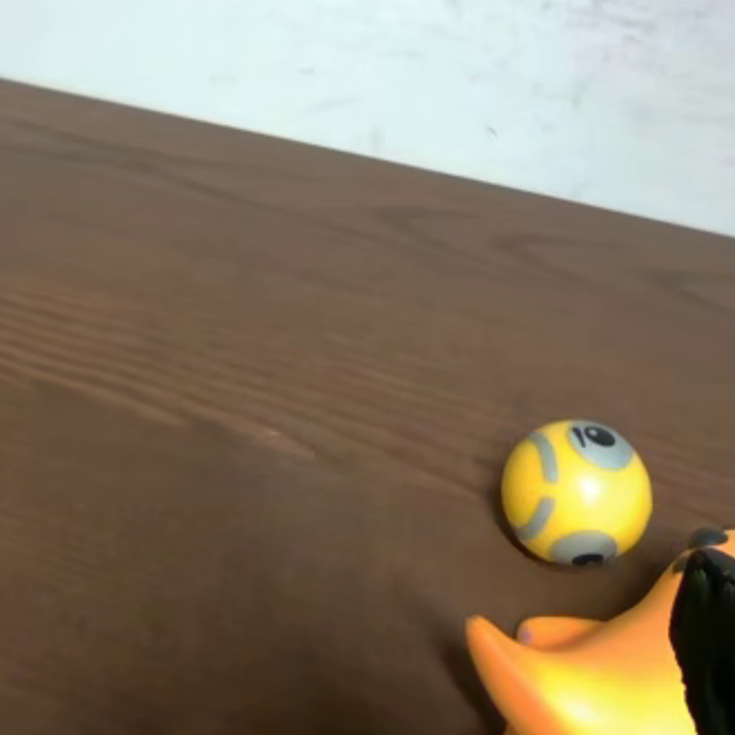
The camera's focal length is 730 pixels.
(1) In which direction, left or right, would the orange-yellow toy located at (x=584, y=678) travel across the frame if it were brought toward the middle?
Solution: left
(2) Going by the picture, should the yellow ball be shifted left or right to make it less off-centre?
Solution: left
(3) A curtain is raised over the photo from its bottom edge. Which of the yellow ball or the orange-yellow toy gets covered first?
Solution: the orange-yellow toy
